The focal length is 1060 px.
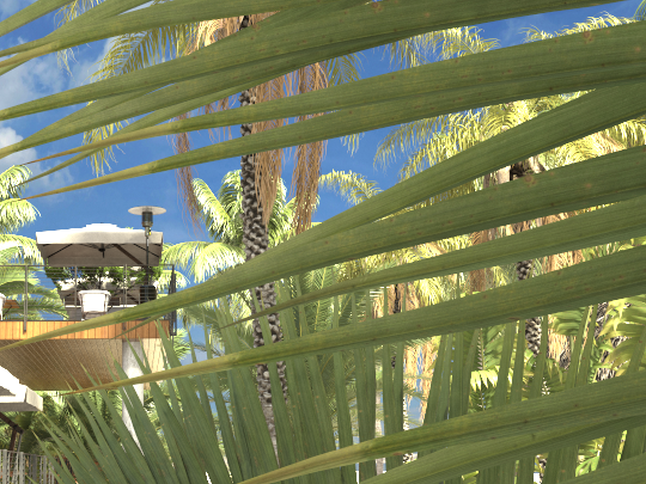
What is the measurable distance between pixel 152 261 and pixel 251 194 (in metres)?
7.10

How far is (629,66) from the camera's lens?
25cm

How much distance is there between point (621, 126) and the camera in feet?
55.5

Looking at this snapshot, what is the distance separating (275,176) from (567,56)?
1459 centimetres

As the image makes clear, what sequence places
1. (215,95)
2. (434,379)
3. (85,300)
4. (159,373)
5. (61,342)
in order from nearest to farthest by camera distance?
(159,373)
(215,95)
(434,379)
(61,342)
(85,300)

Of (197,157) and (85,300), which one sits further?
(85,300)

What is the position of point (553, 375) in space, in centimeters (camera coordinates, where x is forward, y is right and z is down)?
(977, 205, 120)

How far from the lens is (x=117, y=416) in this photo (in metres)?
1.46

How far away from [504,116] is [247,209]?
4.58 meters

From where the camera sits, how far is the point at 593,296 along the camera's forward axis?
0.73 feet

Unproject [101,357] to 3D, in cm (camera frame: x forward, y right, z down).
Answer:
(2121, -450, 236)

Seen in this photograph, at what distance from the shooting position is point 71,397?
29.6m

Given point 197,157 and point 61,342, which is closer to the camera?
point 197,157

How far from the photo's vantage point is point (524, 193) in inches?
10.4

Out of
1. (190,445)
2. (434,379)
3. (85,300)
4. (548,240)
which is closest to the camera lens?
(548,240)

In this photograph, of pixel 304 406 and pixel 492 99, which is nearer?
pixel 492 99

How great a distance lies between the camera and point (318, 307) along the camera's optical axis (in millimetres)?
17482

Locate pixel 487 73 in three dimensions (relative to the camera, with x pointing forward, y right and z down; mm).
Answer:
(247, 37, -38)

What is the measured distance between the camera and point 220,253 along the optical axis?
149ft

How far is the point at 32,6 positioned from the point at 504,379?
0.61 meters

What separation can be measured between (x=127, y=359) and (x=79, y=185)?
1873 centimetres

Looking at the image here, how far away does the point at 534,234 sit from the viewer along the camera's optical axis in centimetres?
23

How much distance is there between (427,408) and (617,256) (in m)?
0.81
